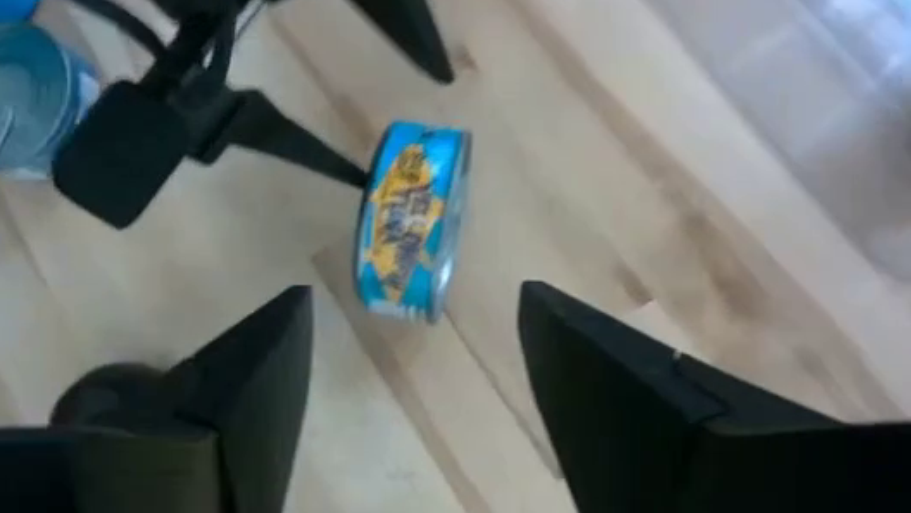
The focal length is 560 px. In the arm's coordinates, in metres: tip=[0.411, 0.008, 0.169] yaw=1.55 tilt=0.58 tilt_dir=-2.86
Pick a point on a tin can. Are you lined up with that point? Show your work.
Tin can: at (414, 197)
Where the gripper would land: (463, 321)
Gap right in the picture ≈ -0.014 m
Gap up in the picture ≈ 0.044 m
Picture right, in the arm's axes = (cos(yaw), sin(yaw)) = (cos(1.55), sin(1.55)) = (0.021, 1.000)
Picture up, in the arm's axes = (-sin(yaw), cos(yaw)) = (-1.000, 0.021)
Move = gap right × picture right + gap up × picture up = -0.014 × (0.021, 1.000) + 0.044 × (-1.000, 0.021) = (-0.044, -0.013) m
New position = tip + move = (0.411, 0.008) + (-0.044, -0.013) = (0.367, -0.005) m
Length of the move = √((-0.044)² + (-0.013)²) = 0.046 m
Lined up (within 0.02 m)? 0.046 ≥ 0.02, so no
